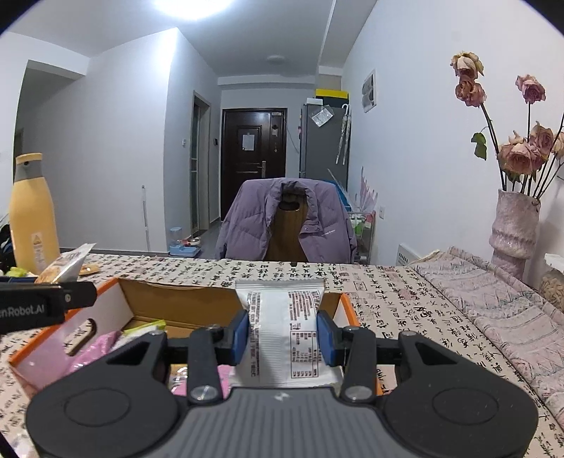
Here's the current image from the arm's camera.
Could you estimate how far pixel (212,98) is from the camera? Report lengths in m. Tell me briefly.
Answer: Somewhere near 3.65 metres.
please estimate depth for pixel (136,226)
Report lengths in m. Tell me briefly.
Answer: I'd say 2.58 metres.
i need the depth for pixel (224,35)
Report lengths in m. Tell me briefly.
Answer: Maybe 2.31 metres.
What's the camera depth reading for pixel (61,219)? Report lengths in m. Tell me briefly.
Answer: Maybe 2.48 metres.
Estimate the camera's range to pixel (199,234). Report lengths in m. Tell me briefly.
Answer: It's roughly 3.66 metres from the lens.
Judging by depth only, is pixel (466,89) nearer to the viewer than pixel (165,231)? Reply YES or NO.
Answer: YES
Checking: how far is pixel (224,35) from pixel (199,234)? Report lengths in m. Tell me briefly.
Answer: Around 2.79 metres.
